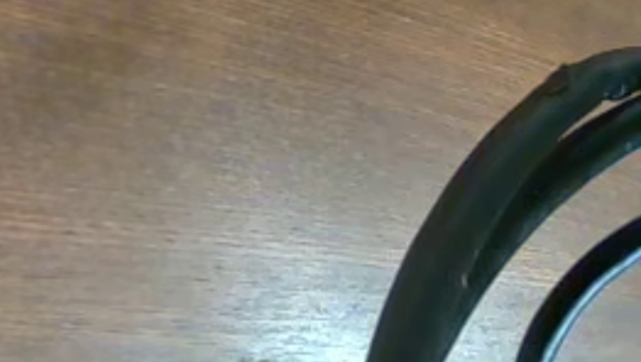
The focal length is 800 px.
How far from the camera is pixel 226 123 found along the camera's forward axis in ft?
0.965

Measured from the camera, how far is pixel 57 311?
0.285 meters

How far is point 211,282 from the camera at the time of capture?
308 mm

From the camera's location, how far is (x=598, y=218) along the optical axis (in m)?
0.391

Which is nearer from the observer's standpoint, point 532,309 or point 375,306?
point 375,306

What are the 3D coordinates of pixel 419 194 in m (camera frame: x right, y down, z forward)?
(0.043, 0.006, 0.339)

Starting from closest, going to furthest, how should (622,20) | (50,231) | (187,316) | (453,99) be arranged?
(50,231) → (187,316) → (453,99) → (622,20)

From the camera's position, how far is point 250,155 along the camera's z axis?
30.2 centimetres

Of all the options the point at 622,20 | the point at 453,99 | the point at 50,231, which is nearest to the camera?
the point at 50,231

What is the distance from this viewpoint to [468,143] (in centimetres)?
34.4

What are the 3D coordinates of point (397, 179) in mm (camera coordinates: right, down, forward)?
(33, -1, 333)

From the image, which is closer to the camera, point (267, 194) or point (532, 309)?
point (267, 194)

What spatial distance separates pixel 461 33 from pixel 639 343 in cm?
21.7

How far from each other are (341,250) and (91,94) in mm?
119

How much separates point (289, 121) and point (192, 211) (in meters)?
0.050

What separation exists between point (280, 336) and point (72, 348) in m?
0.081

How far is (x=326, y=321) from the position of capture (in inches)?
13.21

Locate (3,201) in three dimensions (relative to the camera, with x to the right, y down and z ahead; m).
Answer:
(-0.104, 0.007, 0.268)

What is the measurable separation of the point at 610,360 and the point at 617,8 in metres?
0.189

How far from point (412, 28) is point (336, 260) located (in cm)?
10.0

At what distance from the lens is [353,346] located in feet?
1.133

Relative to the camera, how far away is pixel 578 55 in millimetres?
358

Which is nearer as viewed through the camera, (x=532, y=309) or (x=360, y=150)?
(x=360, y=150)
